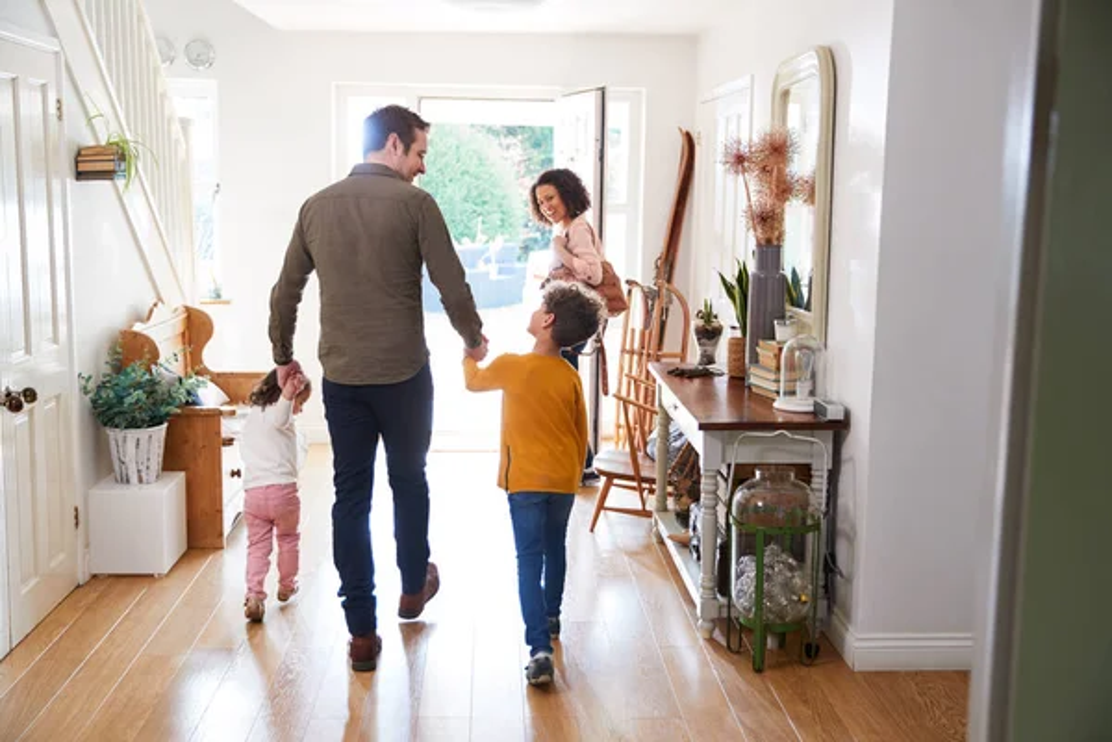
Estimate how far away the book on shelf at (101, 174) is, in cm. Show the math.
Endpoints: (75, 174), (126, 173)
Actual size ≈ 18.5 cm
Size in the image = √((126 − 75)² + (174 − 173)²) = 51 px
Focal length ≈ 1150 px
Depth = focal length × actual size ÷ size in the image = 1150 × 18.5 ÷ 51 = 417.2 cm
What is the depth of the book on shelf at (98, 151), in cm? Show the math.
Endpoints: (76, 151), (121, 150)
Actual size ≈ 16.1 cm
Size in the image = √((121 − 76)² + (151 − 150)²) = 45 px
Depth = focal length × actual size ÷ size in the image = 1150 × 16.1 ÷ 45 = 411.4 cm
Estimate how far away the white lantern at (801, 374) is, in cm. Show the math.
Endpoints: (804, 335), (792, 413)
Actual size ≈ 25.8 cm
Size in the image = √((804 − 792)² + (413 − 335)²) = 79 px
Depth = focal length × actual size ÷ size in the image = 1150 × 25.8 ÷ 79 = 375.6 cm
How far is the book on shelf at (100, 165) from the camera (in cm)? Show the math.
Endpoints: (75, 165), (125, 164)
Actual size ≈ 17.9 cm
Size in the image = √((125 − 75)² + (165 − 164)²) = 50 px
Depth = focal length × actual size ÷ size in the image = 1150 × 17.9 ÷ 50 = 411.7 cm
